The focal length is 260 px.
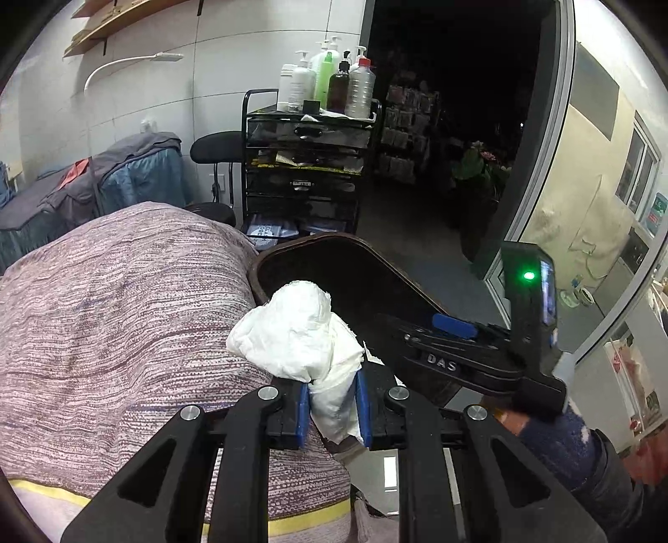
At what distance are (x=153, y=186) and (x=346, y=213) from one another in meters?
0.732

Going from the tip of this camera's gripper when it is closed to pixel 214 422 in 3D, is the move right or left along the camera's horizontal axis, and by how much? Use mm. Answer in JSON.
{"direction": "left", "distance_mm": 40}

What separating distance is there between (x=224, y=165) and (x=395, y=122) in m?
2.099

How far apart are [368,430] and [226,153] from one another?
1030mm

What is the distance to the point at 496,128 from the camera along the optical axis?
7.215 ft

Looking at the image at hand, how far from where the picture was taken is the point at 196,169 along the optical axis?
42.09 inches

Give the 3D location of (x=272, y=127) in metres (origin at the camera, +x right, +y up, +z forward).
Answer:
(-0.162, 0.391, 0.561)

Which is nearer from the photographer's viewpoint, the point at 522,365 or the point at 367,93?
the point at 522,365

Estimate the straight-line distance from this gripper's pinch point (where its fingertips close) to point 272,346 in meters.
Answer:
0.045

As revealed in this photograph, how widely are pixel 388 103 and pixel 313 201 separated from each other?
2235 mm

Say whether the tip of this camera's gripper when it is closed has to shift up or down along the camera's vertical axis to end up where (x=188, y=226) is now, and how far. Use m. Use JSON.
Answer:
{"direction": "up", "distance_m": 0.108}

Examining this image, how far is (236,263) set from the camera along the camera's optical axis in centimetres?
30.3

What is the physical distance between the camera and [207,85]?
800mm

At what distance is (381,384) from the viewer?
0.087 m

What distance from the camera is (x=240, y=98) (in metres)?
0.865

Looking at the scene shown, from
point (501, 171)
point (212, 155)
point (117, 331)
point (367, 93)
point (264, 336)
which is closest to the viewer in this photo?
point (264, 336)

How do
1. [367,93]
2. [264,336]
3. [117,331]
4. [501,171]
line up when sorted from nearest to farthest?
[264,336], [117,331], [367,93], [501,171]

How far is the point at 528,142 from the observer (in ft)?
3.065

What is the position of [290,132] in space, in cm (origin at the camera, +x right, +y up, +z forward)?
(-11.3, 37.3, 56.7)

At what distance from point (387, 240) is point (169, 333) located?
1691mm

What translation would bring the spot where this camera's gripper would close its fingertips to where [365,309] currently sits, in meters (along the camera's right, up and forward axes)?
(0.057, -0.020, 0.348)

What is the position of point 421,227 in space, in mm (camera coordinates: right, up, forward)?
(711, 437, 2013)

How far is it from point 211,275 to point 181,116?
3.861ft

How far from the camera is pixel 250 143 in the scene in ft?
1.918

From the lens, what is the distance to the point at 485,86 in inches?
75.67

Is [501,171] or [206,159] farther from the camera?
[501,171]
